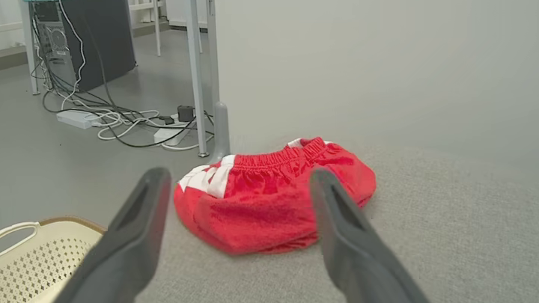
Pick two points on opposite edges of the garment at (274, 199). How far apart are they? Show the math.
Physical size: about 19.4 cm
Opposite edges: (181, 222), (375, 175)
Apparent size = sqrt((375 - 181)^2 + (222 - 175)^2) = 200 px
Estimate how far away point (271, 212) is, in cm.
29.8
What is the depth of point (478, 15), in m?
0.63
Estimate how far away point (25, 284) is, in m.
0.69
